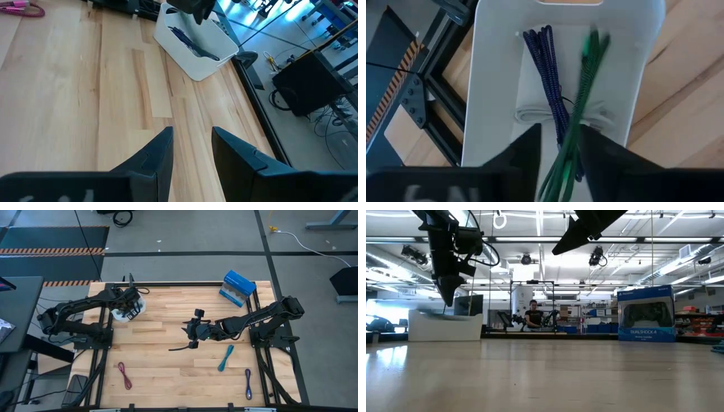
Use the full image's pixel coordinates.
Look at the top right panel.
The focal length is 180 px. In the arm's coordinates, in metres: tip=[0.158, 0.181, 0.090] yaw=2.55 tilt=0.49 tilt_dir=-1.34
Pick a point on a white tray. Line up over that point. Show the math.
White tray: pixel (484, 84)
Spot straight below the gripper: (587, 118)
Offset right in the image: about -0.088 m
Offset up in the image: about 0.036 m
Image right, in the arm's axes = (cos(yaw), sin(yaw)) = (cos(2.55), sin(2.55)) = (-0.830, 0.558)
Image up, in the arm's axes = (-sin(yaw), cos(yaw)) = (-0.558, -0.830)
Move = offset right * image right + offset up * image up = -0.088 * (-0.830, 0.558) + 0.036 * (-0.558, -0.830) = (0.053, -0.079) m
Goal = tip + move = (0.158, 0.181) + (0.053, -0.079) = (0.211, 0.102) m
Length of the move = sqrt(0.053^2 + (-0.079)^2) = 0.095 m
Lined up to begin with (within 0.02 m)? 0.095 >= 0.02, so no
